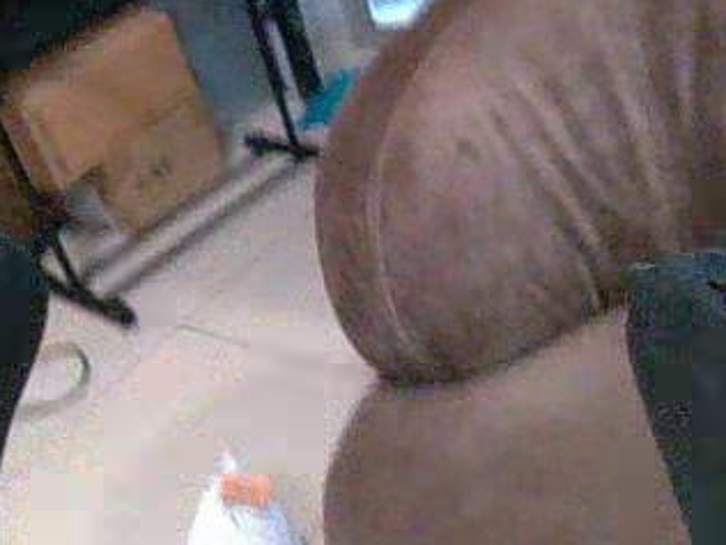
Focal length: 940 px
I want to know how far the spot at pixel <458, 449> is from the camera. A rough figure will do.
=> 79 centimeters
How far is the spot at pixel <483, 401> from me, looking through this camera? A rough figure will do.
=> 84 centimeters
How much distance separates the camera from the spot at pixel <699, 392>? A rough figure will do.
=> 9 centimeters
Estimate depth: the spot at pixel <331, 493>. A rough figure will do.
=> 84 centimeters
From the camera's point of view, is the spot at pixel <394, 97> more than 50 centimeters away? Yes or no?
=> yes
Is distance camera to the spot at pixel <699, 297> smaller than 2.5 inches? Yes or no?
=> no
